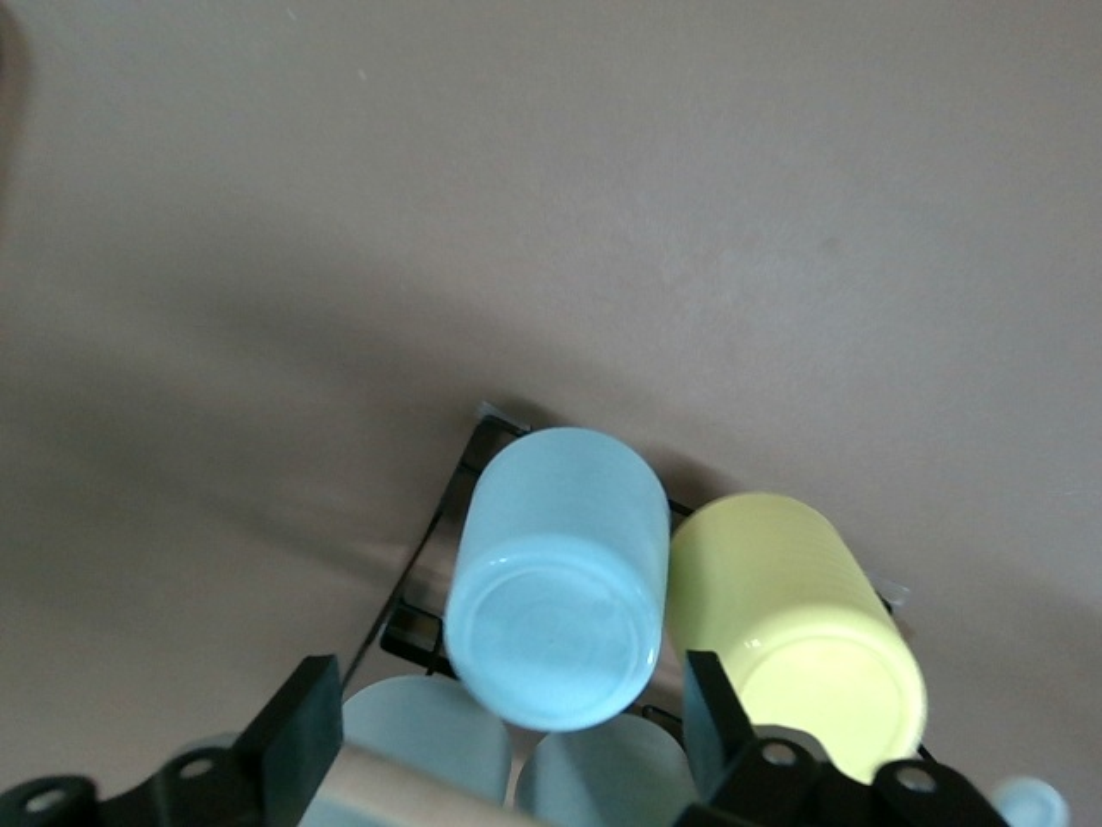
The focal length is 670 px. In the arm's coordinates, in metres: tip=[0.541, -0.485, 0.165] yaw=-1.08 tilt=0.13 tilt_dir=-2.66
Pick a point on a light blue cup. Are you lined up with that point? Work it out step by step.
Light blue cup: pixel (553, 619)
Spot straight below the gripper: (520, 611)
Error right in the picture ~ 0.009 m
Error up in the picture ~ -0.002 m
Picture right, in the arm's axes = (cos(yaw), sin(yaw)) = (cos(-1.08), sin(-1.08)) = (0.471, -0.882)
Picture up, in the arm's axes = (-sin(yaw), cos(yaw)) = (0.882, 0.471)
Move = error right * picture right + error up * picture up = 0.009 * (0.471, -0.882) + (-0.002) * (0.882, 0.471) = (0.002, -0.009) m
Target = tip + move = (0.541, -0.485) + (0.002, -0.009) = (0.543, -0.494) m
Length of the move = sqrt(0.002**2 + (-0.009)**2) = 0.009 m
Lined up (within 0.02 m)? 0.009 < 0.02, so yes
